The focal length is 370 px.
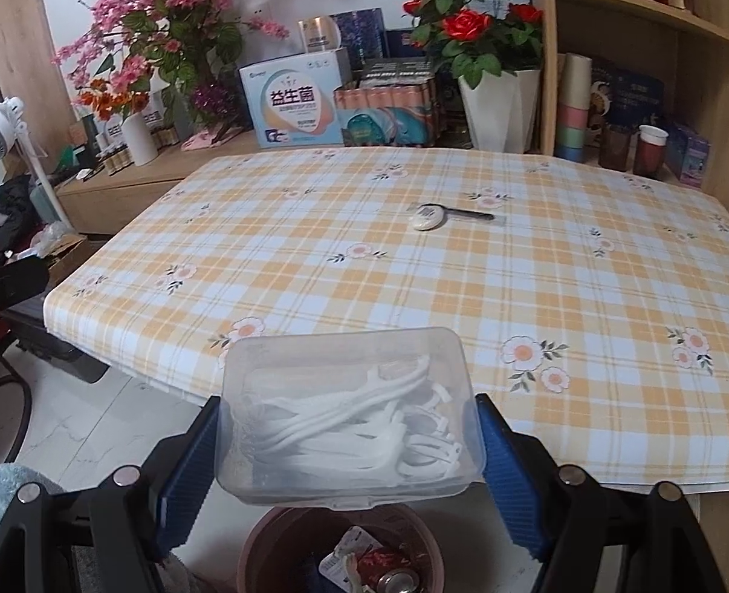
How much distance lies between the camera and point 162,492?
6.3 centimetres

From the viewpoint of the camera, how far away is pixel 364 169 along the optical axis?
2.088ft

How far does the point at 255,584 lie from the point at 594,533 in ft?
1.645

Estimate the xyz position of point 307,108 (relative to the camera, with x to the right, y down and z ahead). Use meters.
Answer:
(-0.132, -0.453, 0.811)

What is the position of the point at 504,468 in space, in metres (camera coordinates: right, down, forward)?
(0.037, 0.044, 0.084)

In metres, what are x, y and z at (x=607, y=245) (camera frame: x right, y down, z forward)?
(0.312, -0.066, 0.403)

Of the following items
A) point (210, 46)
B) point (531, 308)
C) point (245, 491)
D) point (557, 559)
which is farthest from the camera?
point (210, 46)

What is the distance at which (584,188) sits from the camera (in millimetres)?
520

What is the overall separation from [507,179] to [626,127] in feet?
1.724

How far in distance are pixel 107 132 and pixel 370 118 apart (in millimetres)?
1370

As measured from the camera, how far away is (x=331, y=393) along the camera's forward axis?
108 mm

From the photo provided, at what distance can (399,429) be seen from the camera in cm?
10.0

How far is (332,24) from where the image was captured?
0.743 meters

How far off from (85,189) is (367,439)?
162.9 cm

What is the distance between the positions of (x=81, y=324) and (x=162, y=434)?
0.517 m

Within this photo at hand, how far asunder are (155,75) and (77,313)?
1070mm

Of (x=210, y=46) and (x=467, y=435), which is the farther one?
(x=210, y=46)

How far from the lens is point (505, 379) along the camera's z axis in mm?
289

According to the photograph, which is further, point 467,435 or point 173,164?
point 173,164

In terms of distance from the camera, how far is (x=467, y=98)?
0.641 m

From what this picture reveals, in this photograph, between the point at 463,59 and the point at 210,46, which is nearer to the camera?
the point at 463,59

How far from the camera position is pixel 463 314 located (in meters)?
0.350

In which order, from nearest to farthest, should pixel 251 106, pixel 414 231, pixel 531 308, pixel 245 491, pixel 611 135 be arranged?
pixel 245 491 < pixel 531 308 < pixel 414 231 < pixel 611 135 < pixel 251 106
